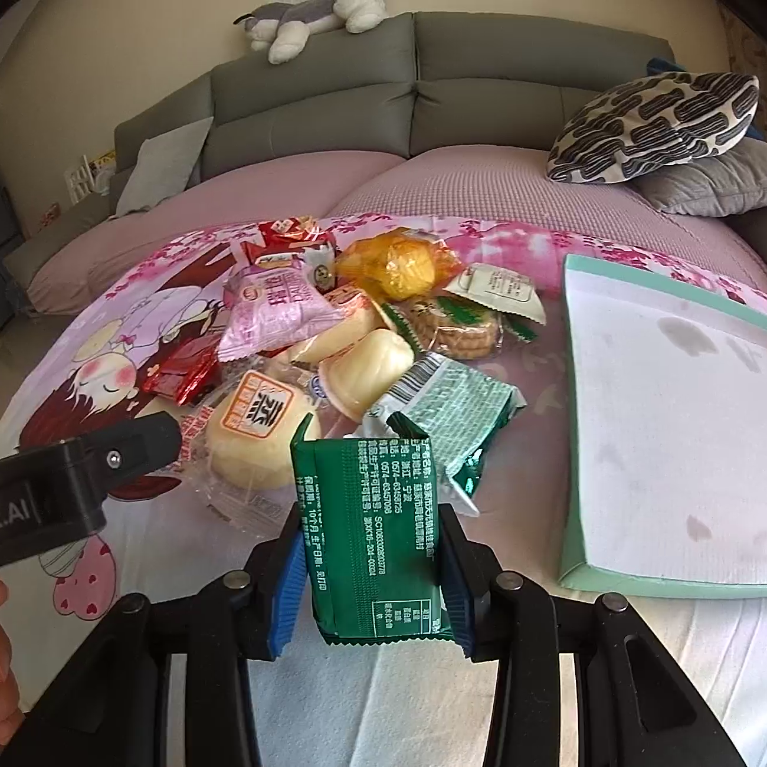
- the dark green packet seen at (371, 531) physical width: 3.8 centimeters.
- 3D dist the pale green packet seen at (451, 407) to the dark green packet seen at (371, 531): 8.0 centimeters.
